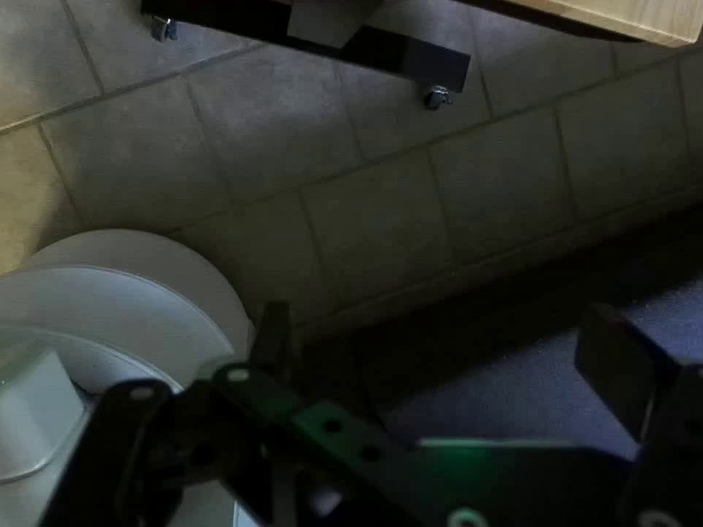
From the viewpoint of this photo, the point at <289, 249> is 120.4 cm away.
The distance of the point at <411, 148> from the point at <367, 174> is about 11.1 cm.
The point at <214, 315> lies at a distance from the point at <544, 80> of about 85.8 cm.
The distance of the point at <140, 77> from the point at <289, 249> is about 46.5 cm.
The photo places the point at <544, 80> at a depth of 118.8 cm.
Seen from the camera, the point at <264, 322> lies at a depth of 14.3 cm.
